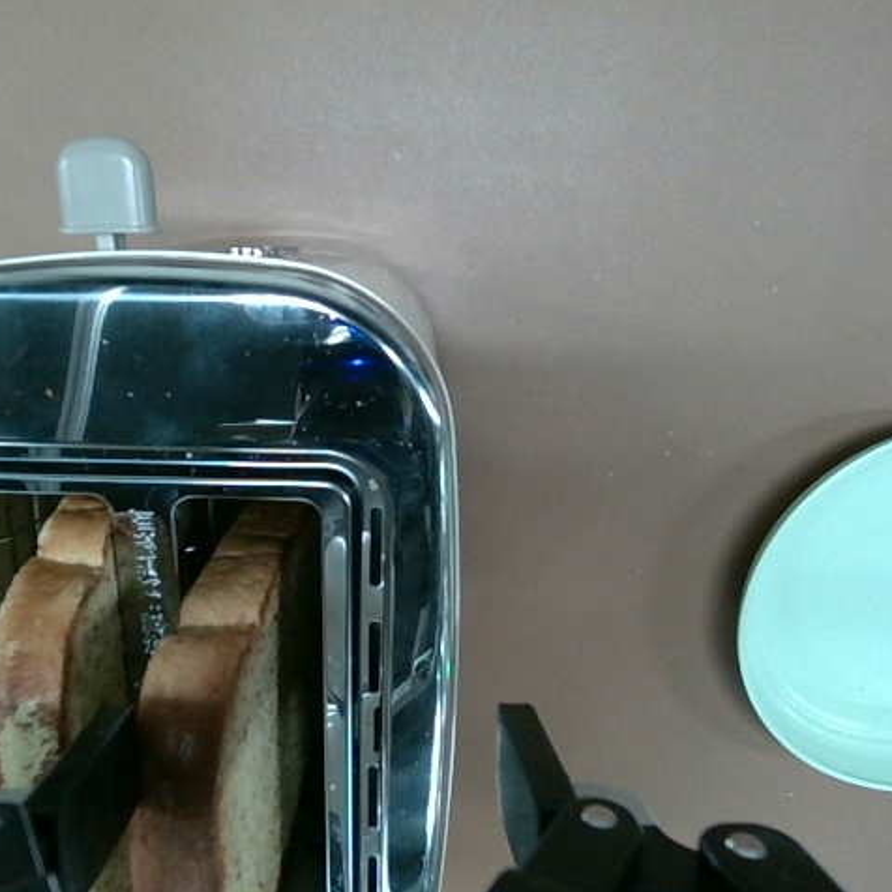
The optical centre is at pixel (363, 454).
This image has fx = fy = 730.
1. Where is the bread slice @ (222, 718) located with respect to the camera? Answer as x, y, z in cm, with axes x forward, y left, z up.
(14.9, 2.9, -5.5)
